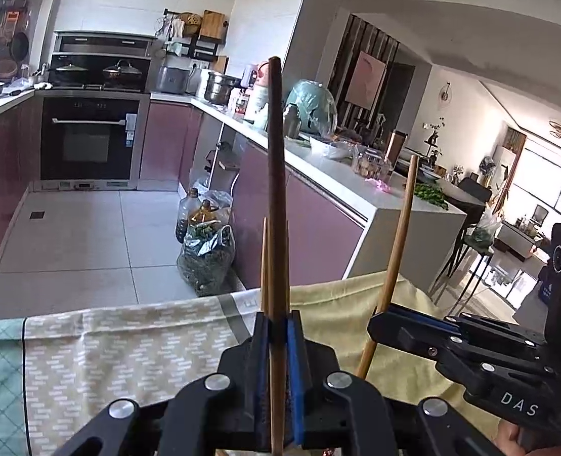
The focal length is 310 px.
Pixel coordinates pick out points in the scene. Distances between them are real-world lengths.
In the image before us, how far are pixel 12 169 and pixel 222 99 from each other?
4.950 feet

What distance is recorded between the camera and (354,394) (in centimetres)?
7.1

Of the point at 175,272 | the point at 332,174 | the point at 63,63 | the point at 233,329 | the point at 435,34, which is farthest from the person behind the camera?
the point at 435,34

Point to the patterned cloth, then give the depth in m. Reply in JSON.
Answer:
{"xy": [96, 359], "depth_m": 0.278}

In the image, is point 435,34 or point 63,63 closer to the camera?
point 63,63

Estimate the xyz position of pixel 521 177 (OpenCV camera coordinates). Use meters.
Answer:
(5.276, -1.159, 5.251)

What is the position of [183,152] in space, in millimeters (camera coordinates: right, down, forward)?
(-774, -613, 2366)

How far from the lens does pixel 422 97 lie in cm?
408.9

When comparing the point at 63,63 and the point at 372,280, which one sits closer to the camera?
the point at 372,280

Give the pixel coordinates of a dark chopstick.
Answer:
[277, 216]

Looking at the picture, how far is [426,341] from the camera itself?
0.458 ft

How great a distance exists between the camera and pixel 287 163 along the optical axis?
115.8 cm

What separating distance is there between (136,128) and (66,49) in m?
1.024

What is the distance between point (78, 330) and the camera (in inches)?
11.70

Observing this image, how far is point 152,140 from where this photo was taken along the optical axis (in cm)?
218.3

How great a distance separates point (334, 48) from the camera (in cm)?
312.8

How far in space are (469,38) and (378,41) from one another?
121.4 cm

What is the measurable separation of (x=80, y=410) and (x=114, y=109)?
2.217 meters

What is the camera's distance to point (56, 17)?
1614mm
